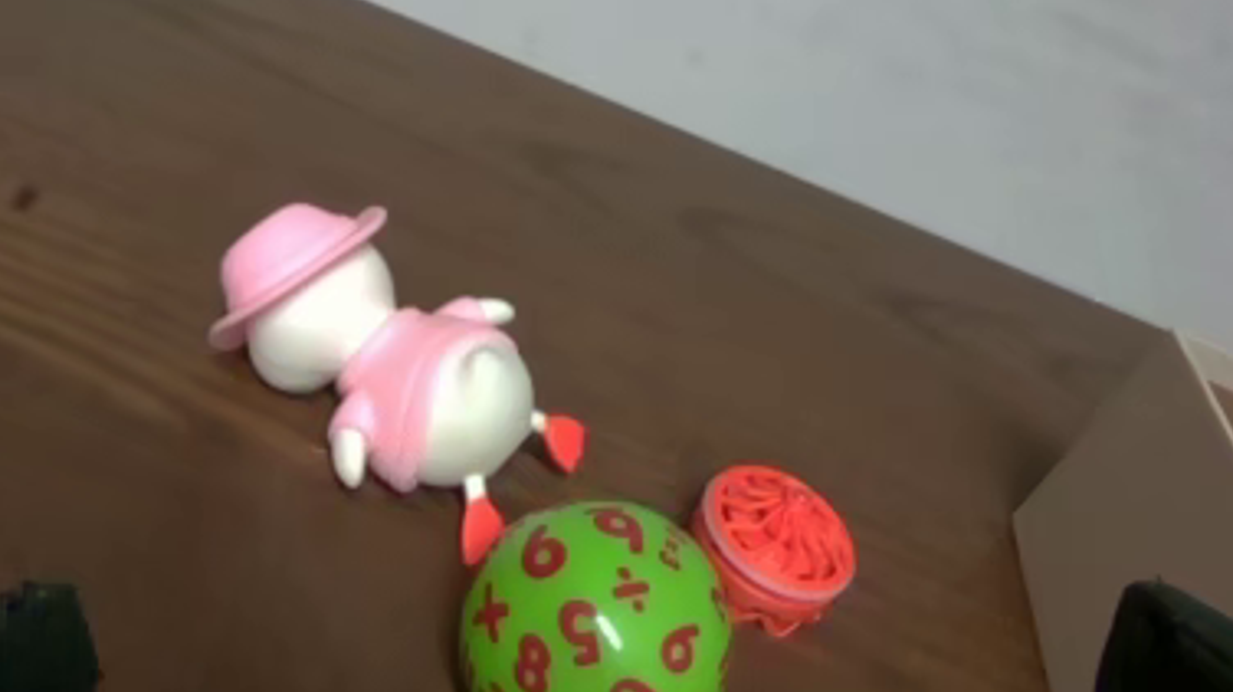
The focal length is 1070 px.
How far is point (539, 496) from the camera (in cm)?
34.4
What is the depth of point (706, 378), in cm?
43.3
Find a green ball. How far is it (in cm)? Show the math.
Pixel: (595, 624)
Edges: (460, 642), (729, 642)
Size in pixels = 729 - 460 = 269 px
Actual size ≈ 6.3 cm
Distance from the camera = focal length × actual size / size in pixels = 1070 × 6.3 / 269 = 25.1 cm
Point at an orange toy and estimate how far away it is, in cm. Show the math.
Pixel: (772, 529)
Edges: (738, 467), (815, 620)
Size in pixels = √((815 - 738)² + (620 - 467)²) = 171 px
Actual size ≈ 5.3 cm
Distance from the camera = focal length × actual size / size in pixels = 1070 × 5.3 / 171 = 33.2 cm
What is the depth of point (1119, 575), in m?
0.343
